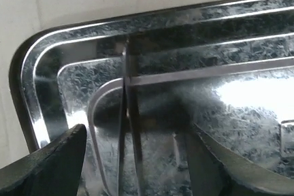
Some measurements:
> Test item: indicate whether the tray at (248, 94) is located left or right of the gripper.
right
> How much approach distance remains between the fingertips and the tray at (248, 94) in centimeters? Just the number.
1.0
